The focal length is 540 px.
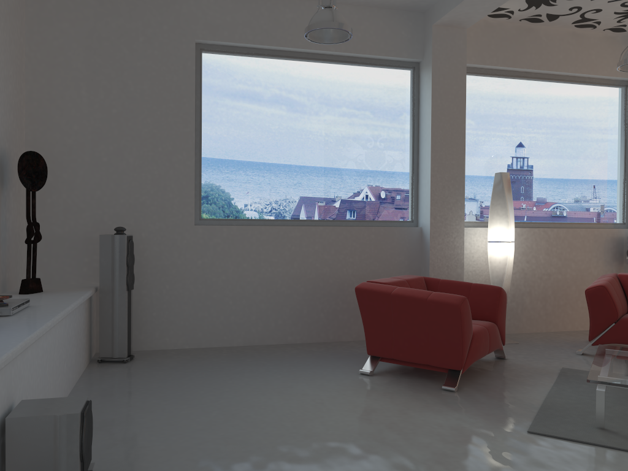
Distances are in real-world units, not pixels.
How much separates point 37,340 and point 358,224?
3.54m

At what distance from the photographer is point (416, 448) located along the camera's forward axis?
2953 millimetres

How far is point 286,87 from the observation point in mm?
5624

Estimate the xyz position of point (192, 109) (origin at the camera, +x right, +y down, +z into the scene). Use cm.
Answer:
(-118, -122, 527)

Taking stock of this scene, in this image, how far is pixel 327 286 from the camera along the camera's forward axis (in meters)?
5.64

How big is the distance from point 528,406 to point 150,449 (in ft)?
8.01

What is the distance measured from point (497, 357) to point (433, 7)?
140 inches

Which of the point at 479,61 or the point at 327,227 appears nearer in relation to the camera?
the point at 327,227

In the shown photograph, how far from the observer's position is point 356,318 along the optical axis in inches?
225

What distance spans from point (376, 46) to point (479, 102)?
1384mm

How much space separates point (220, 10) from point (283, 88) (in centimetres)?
96

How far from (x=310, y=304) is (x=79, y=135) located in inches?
108

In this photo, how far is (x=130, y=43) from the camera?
5125mm

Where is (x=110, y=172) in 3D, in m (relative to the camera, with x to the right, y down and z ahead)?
(-1.91, -0.59, 5.10)

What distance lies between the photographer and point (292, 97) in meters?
5.64

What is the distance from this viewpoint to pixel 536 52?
6.19 m

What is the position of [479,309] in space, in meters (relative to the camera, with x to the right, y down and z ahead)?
(1.46, 0.65, 4.79)

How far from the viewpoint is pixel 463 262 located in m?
5.79

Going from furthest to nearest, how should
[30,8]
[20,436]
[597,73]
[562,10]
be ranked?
1. [597,73]
2. [562,10]
3. [30,8]
4. [20,436]

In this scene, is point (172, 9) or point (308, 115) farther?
point (308, 115)

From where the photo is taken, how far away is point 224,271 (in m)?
5.37

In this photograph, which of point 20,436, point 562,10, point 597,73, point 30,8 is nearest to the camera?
point 20,436
